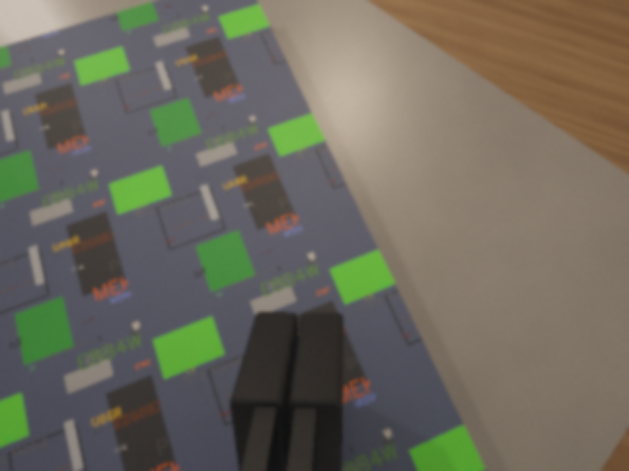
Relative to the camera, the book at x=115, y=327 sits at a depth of 5.0 inches.
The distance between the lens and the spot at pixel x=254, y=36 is 6.5 inches.
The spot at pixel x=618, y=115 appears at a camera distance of 6.4 inches.
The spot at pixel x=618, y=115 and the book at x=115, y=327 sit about 7.0 inches from each other.
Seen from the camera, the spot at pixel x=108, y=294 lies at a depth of 5.2 inches.
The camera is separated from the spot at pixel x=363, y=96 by 6.6 inches.
